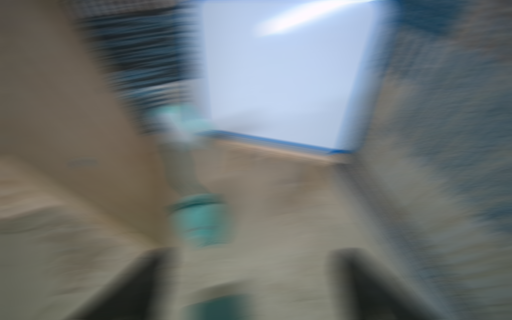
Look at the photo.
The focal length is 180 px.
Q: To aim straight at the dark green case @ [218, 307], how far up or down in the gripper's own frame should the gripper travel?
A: Down: 20.2 centimetres.
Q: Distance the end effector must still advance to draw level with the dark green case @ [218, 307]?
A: 7.7 centimetres.
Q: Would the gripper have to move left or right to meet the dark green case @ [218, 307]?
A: Left.
